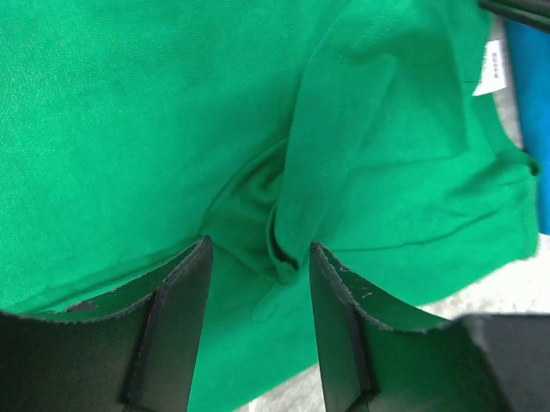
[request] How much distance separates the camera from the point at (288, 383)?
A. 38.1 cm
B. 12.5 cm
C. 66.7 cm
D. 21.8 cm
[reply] D. 21.8 cm
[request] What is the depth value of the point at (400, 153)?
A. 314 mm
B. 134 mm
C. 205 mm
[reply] C. 205 mm
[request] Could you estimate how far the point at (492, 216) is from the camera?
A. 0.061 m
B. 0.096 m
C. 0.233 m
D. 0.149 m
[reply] C. 0.233 m
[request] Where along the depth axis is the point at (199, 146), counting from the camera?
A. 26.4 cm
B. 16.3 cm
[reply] B. 16.3 cm
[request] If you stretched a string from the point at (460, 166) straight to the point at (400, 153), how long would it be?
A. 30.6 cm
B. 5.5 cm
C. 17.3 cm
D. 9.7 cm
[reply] B. 5.5 cm
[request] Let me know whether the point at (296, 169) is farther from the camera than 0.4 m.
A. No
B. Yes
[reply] A. No
